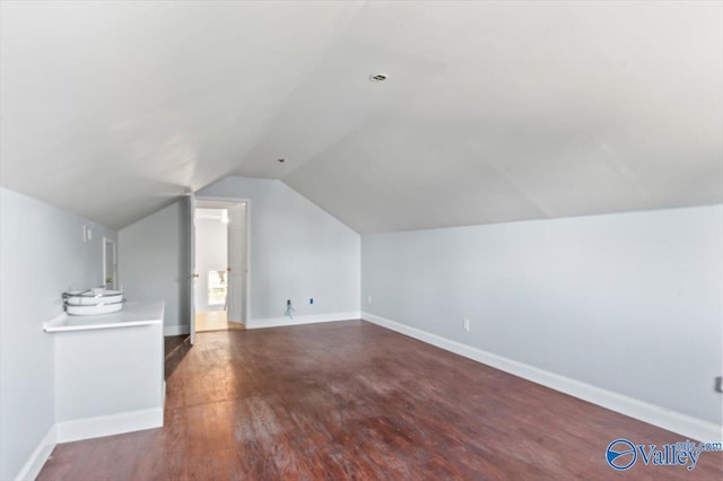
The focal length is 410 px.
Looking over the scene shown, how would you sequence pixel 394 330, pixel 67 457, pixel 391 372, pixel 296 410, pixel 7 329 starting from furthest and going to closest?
1. pixel 394 330
2. pixel 391 372
3. pixel 296 410
4. pixel 67 457
5. pixel 7 329

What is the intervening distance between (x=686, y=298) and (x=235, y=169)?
513 centimetres

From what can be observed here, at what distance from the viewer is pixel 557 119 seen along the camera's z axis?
2.54 meters

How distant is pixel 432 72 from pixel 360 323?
4.88 meters

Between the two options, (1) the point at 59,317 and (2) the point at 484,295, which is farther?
(2) the point at 484,295

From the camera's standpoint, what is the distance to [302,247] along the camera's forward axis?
6.79m

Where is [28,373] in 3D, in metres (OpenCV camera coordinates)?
(-1.79, 0.71, 2.18)

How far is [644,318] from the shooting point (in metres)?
2.99

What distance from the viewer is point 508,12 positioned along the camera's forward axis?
185 centimetres

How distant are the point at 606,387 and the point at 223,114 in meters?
3.45

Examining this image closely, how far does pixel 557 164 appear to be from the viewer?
2.98 m

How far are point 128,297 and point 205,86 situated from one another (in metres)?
4.95

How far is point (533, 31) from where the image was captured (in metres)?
1.94

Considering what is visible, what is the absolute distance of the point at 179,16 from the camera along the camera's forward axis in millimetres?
1134

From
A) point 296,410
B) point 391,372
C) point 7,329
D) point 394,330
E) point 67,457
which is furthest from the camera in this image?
point 394,330

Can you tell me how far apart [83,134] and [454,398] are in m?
3.15

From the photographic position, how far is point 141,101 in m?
1.58

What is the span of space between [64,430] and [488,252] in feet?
12.8

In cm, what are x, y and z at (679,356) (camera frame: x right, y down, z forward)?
(219, 80, 279)

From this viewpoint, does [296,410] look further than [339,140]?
No

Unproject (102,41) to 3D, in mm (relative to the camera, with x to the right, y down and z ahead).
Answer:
(-657, -506, 1027)

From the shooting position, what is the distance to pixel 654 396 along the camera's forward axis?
291cm

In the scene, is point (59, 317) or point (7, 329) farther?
point (59, 317)
